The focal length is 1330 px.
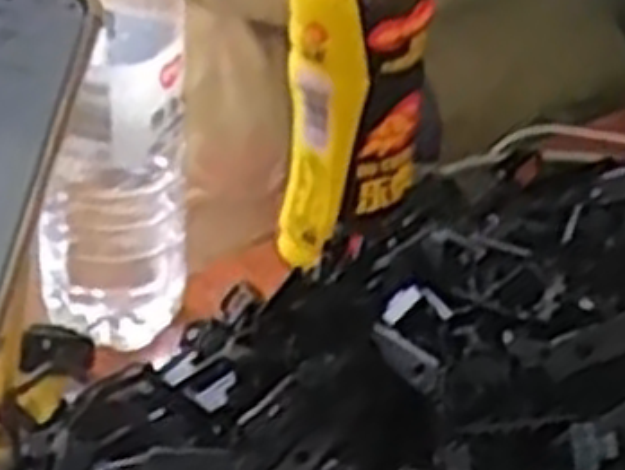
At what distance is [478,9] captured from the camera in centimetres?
86.8

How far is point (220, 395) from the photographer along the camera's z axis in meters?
0.520

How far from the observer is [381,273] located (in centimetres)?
49.8

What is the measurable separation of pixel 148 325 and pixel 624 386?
0.943ft

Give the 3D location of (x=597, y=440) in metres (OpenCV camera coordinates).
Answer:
(0.089, 0.065, 0.419)

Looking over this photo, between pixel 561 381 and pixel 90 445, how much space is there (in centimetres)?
19.0

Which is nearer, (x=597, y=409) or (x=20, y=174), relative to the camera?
(x=597, y=409)

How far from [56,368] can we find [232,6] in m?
0.278

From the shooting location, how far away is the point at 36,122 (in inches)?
20.26

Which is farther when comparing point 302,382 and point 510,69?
point 510,69

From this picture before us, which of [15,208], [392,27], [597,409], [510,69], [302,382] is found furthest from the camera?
[510,69]

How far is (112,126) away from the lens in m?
0.569

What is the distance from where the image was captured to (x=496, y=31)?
891 mm

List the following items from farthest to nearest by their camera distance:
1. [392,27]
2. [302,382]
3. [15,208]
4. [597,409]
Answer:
[392,27]
[15,208]
[302,382]
[597,409]

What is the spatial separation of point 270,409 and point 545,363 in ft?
0.329

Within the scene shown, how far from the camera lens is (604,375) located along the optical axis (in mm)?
418

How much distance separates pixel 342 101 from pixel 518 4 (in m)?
0.285

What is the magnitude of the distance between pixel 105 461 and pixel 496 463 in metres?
0.159

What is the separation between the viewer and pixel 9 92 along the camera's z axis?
525 mm

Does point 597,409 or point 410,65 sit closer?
point 597,409

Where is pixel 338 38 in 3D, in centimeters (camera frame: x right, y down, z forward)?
(1.2, -9.2, 62.7)

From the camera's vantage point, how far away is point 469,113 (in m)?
0.905

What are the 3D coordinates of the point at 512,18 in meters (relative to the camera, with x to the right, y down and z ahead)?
(0.132, -0.143, 0.893)
